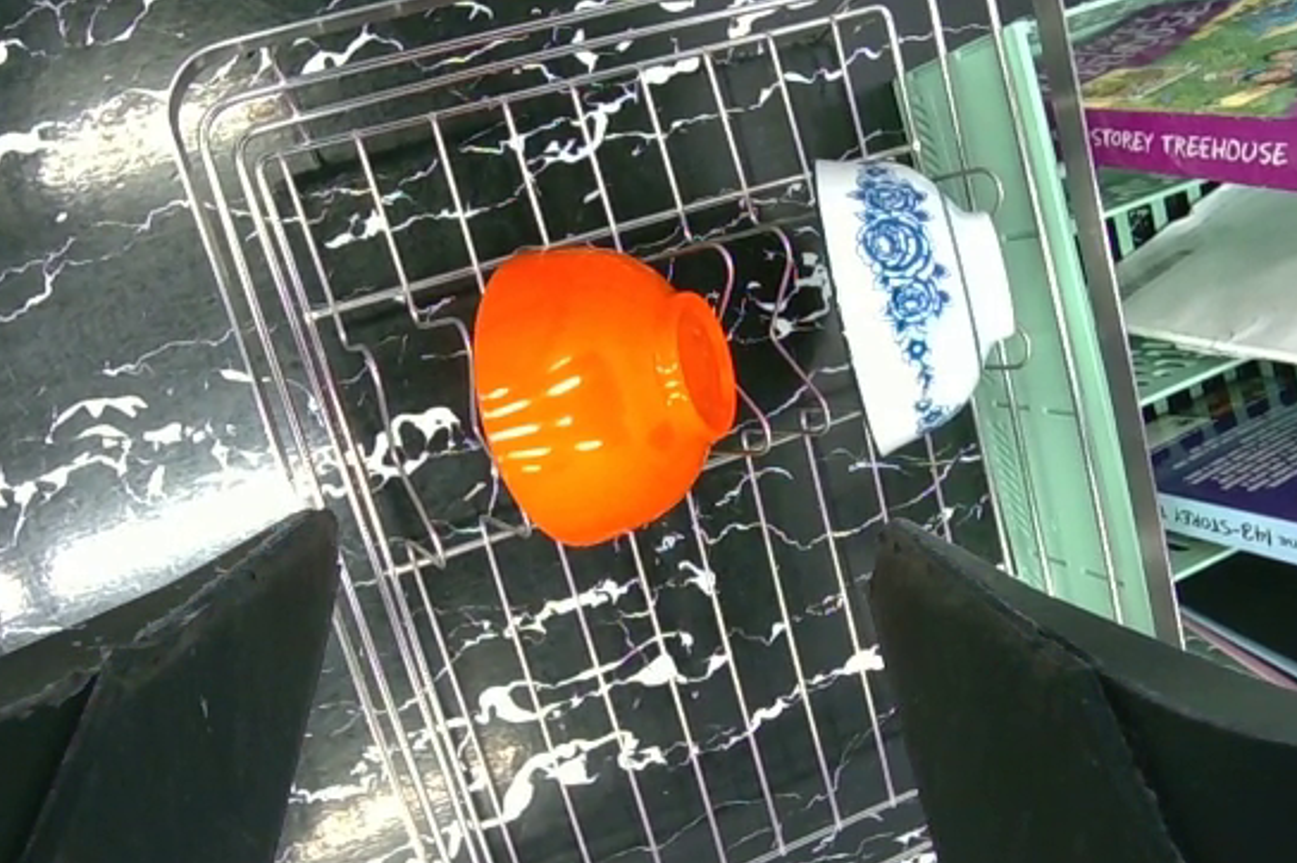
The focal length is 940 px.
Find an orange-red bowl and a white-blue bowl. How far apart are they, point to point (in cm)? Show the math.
Orange-red bowl: at (594, 420), depth ~ 30.3 cm
White-blue bowl: at (909, 289), depth ~ 31.2 cm
Difference across the image ~ 11.4 cm
Depth difference = 31.2 - 30.3 = 0.9 cm
Straight-line distance = sqrt(difference across the image**2 + depth difference**2) = sqrt(11.4**2 + 0.9**2) = 11.4 cm
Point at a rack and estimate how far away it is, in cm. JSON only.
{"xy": [432, 146], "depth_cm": 39.4}
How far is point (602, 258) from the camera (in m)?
0.334
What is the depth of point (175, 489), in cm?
38.4
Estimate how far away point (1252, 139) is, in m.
0.299
